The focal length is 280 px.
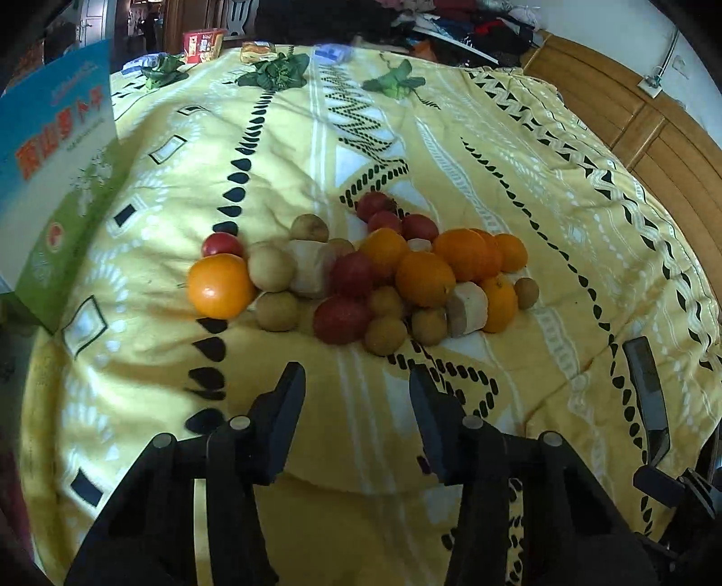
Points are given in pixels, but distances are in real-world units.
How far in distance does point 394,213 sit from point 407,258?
0.214ft

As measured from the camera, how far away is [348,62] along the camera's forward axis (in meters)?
0.592

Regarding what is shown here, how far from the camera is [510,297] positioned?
16.7cm

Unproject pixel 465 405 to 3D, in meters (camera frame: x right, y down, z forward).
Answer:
(0.058, 0.059, 0.140)

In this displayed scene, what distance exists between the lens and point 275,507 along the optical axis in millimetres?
83

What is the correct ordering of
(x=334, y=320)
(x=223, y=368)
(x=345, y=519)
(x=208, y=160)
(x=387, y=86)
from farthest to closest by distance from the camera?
(x=387, y=86), (x=208, y=160), (x=334, y=320), (x=223, y=368), (x=345, y=519)

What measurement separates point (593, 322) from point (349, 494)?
245mm

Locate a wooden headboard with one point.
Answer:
(654, 135)

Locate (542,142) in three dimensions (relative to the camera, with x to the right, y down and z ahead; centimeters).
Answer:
(41.5, -36.3, 45.7)

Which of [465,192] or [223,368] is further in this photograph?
[465,192]

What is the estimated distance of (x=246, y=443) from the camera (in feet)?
0.224

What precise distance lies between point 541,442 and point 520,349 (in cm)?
12.2

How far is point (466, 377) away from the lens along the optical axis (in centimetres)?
14.8

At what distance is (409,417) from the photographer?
0.126 metres

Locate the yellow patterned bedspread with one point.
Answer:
[406, 149]

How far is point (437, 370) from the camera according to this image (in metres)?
0.150

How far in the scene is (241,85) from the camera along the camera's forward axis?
320 millimetres

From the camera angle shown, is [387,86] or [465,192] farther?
[387,86]

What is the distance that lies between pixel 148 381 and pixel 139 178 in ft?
0.625
